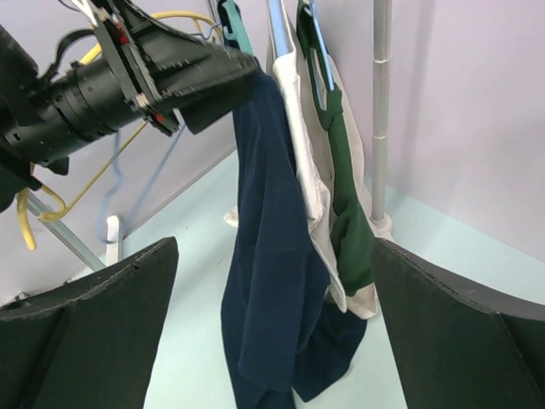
[request] Give a pixel on an upright pole, and its distance along the optical axis in mm.
[reply] (381, 111), 467 millimeters
[request] Of point (31, 25) and point (265, 286), which has the smaller depth?
[reply] point (265, 286)
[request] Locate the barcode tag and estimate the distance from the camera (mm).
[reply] no barcode tag in this image
[request] What's the camera depth reading for point (236, 307)? No need to be exact.
[reply] 549 millimeters
